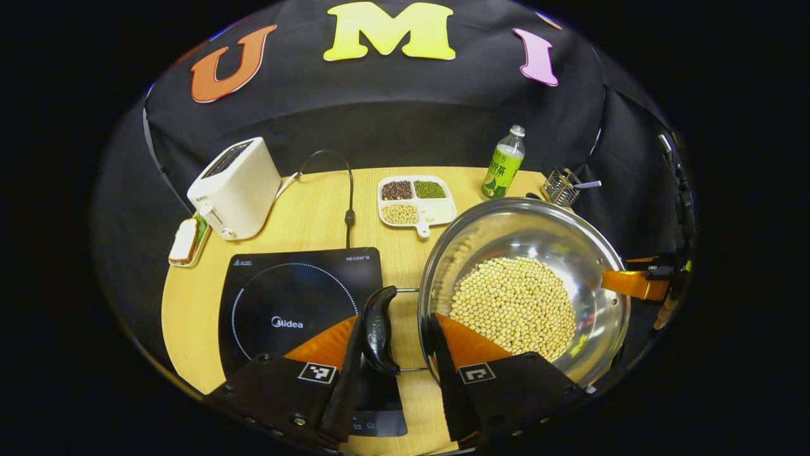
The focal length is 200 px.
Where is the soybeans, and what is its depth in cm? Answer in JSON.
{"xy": [516, 304], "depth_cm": 19.4}
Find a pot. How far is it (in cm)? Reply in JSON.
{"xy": [569, 253], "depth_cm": 20.9}
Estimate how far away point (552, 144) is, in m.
0.50
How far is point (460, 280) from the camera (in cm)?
21.6
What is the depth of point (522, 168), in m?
0.61
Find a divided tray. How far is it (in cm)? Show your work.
Location: (436, 212)
Opposite edges: (378, 206), (455, 206)
Span in the image = 455 - 378 = 77 px
Real span ≈ 14.8 cm
Depth = focal length * real span / span in the image = 200 * 14.8 / 77 = 38.4 cm
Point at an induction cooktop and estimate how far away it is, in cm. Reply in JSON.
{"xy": [292, 297], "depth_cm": 21.7}
